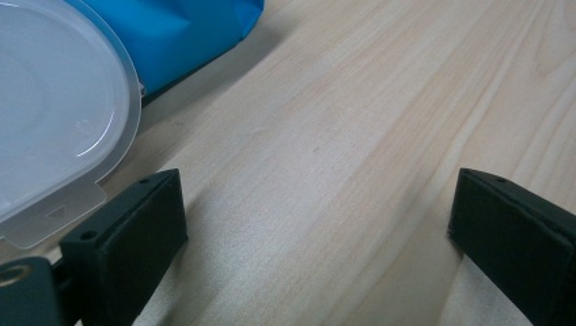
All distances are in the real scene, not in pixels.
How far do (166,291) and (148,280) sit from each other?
0.026m

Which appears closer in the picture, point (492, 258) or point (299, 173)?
point (492, 258)

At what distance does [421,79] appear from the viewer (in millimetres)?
131

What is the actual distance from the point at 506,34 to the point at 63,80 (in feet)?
0.619

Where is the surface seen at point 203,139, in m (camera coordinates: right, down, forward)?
(-0.034, -0.009, 0.116)

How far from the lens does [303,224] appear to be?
101mm

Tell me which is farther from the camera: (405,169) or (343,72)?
(343,72)

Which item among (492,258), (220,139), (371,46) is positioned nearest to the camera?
(492,258)

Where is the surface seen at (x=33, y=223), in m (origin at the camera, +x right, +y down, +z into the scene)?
(-0.079, 0.019, 0.091)

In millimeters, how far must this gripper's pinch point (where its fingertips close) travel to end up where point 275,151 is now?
19

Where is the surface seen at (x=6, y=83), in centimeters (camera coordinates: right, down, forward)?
(-7.8, -2.2, 8.1)

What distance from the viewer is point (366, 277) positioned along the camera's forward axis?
93 millimetres

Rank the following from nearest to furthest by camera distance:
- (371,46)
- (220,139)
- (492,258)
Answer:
1. (492,258)
2. (220,139)
3. (371,46)

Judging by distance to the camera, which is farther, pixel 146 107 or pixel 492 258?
pixel 146 107

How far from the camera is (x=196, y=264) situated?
0.312 ft

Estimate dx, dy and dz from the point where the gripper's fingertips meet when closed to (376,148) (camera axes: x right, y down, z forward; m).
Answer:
(0.025, -0.013, 0.002)

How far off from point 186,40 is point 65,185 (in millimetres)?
64

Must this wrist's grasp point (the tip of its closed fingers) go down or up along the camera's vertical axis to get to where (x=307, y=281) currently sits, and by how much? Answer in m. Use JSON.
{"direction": "down", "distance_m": 0.030}

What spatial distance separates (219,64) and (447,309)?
5.06 inches

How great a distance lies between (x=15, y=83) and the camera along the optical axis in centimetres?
8.2

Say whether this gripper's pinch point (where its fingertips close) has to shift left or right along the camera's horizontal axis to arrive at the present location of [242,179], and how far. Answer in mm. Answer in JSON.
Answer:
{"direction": "left", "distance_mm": 26}

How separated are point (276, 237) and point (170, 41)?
7.8cm

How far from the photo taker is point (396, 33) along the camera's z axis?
0.476 feet

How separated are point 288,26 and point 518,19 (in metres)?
0.118

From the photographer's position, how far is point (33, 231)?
0.304 ft

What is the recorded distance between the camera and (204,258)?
0.314 feet

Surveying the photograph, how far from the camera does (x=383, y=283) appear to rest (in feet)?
0.304
